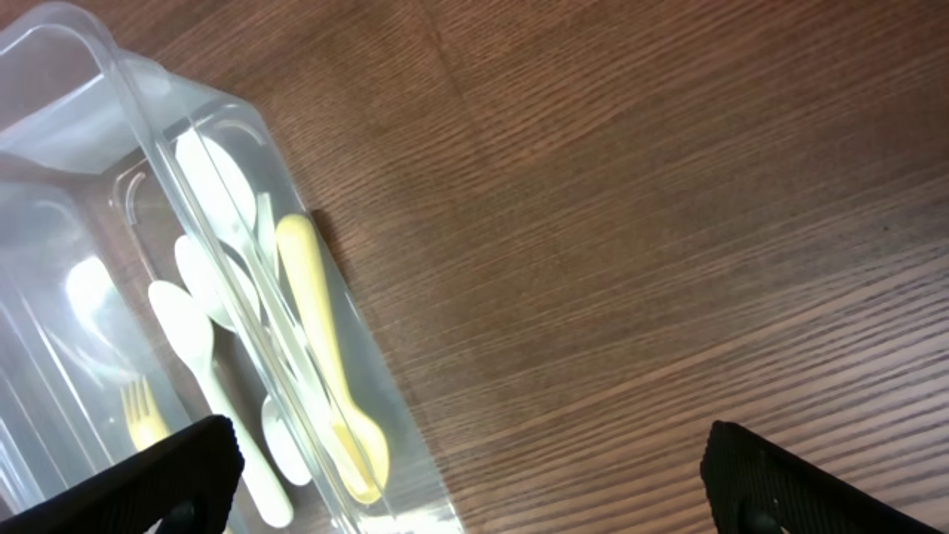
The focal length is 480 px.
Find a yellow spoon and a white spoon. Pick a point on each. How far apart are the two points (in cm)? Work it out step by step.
Yellow spoon: at (298, 246), depth ≈ 24.7 cm
White spoon: at (186, 325), depth ≈ 26.6 cm
Gap in the image plane ≈ 8.2 cm
Depth gap = 26.6 − 24.7 = 1.9 cm
Total distance = √(gap in the image plane² + depth gap²) = √(8.2² + 1.9²) = 8.4 cm
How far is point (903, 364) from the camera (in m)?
0.217
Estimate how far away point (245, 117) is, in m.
0.256
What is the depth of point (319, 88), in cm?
24.9
